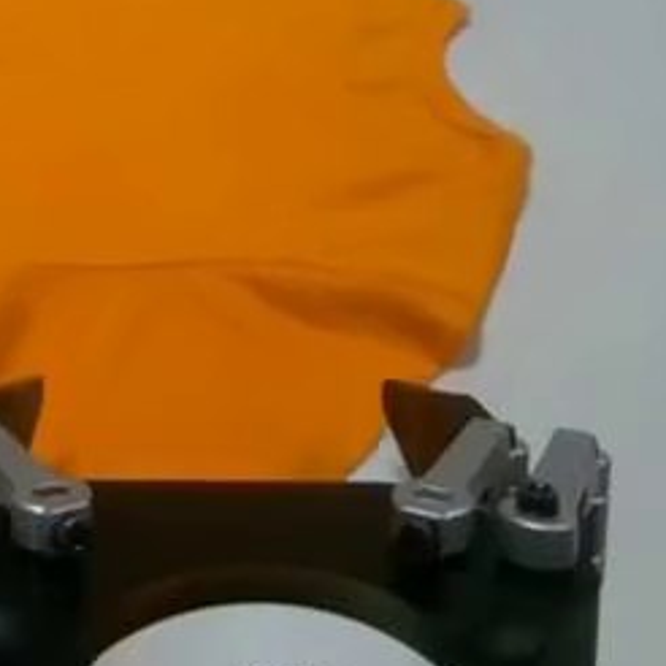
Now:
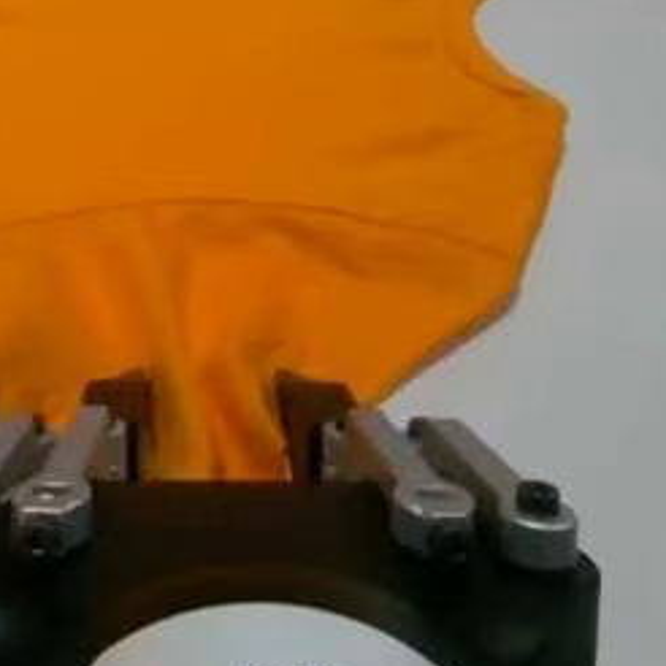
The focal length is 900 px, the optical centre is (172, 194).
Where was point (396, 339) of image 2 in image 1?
[354, 397]
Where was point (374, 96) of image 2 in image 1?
[343, 138]
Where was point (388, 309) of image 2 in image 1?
[347, 365]
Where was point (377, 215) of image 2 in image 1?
[340, 266]
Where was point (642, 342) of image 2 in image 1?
[599, 395]
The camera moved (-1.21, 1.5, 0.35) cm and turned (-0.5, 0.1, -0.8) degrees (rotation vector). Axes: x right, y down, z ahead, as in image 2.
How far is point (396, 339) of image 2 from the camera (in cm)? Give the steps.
Same point in image 1: (354, 397)
Lens distortion: small
Corrected for the turn = (354, 397) rotated by (0.5, -0.1, 0.8) degrees = (349, 391)
Parallax in y = 391 - 339 = 52 px
Pixels from centre = 391 - 194 = 197 px
Depth = (focal length * move down - pixels from centre * move ahead) / parallax = (900 * 1.5 - 197 * 0.35) / 52 = (1350 - 68.95) / 52 = 1281.05 / 52 = 24.6 cm
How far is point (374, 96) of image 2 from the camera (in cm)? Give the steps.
Same point in image 1: (343, 138)
Lens distortion: small
Corrected for the turn = (343, 138) rotated by (0.5, -0.1, 0.8) degrees = (342, 133)
Parallax in y = 133 - 96 = 37 px
Pixels from centre = 133 - 194 = -61 px
Depth = (focal length * move down - pixels from centre * move ahead) / parallax = (900 * 1.5 - (-61) * 0.35) / 37 = (1350 - (-21.35)) / 37 = 1371.35 / 37 = 37.1 cm
